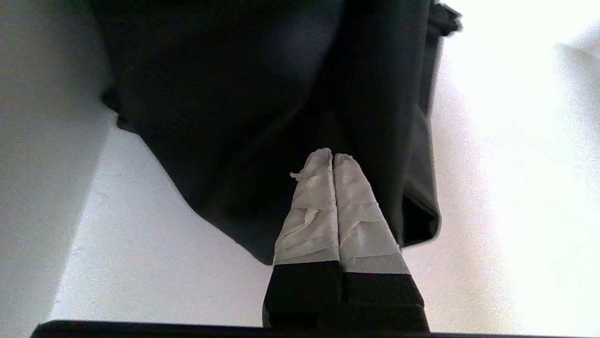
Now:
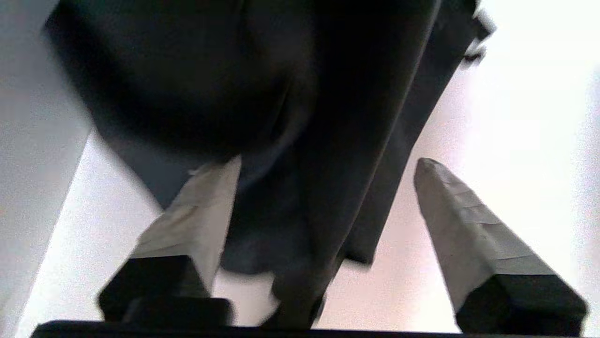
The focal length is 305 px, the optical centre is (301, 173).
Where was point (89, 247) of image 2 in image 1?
[115, 272]
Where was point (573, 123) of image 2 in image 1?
[564, 91]
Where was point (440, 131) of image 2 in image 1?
[449, 110]
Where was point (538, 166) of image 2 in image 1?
[554, 131]
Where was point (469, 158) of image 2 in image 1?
[486, 131]
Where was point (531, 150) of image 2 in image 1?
[540, 117]
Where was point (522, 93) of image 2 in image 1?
[507, 71]
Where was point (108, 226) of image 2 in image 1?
[134, 246]
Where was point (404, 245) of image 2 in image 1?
[459, 225]
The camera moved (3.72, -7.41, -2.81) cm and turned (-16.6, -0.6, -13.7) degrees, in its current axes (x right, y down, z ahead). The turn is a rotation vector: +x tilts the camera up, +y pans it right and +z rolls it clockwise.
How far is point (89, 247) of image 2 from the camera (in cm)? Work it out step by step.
In image 1: (115, 272)
Lens distortion: small
With the camera's turn undone = (115, 272) rotated by (16.6, 0.6, 13.7) degrees = (117, 137)
Parallax in y = 137 - 247 = -110 px
Pixels from centre = 137 - 173 = -36 px
Depth = (focal length · move down - pixels from centre · move ahead) / parallax = (305 · (-7.41) - (-36) · (-2.81)) / (-110) = (-2260.05 - 101.16) / (-110) = -2361.21 / (-110) = 21.5 cm
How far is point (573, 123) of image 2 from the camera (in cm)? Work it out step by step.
In image 1: (564, 91)
Lens distortion: small
With the camera's turn undone = (564, 91) rotated by (16.6, 0.6, 13.7) degrees = (620, 62)
Parallax in y = 62 - 123 = -61 px
Pixels from centre = 62 - 173 = -111 px
Depth = (focal length · move down - pixels from centre · move ahead) / parallax = (305 · (-7.41) - (-111) · (-2.81)) / (-61) = (-2260.05 - 311.91) / (-61) = -2571.96 / (-61) = 42.2 cm
